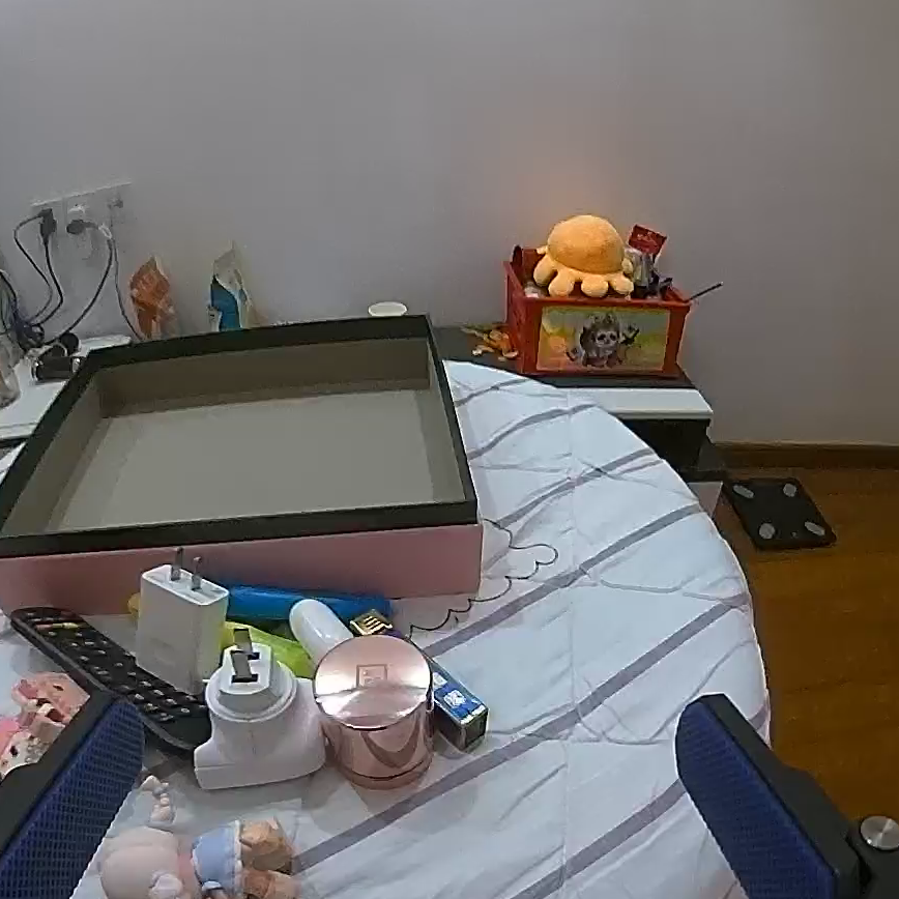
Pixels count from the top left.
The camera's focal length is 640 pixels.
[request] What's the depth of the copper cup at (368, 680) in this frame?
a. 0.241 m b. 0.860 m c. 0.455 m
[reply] a
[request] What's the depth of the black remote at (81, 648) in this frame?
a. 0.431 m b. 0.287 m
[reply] b
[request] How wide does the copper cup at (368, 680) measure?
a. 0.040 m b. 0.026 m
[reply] a
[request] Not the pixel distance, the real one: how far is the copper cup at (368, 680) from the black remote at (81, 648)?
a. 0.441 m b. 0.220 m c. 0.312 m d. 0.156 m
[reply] d
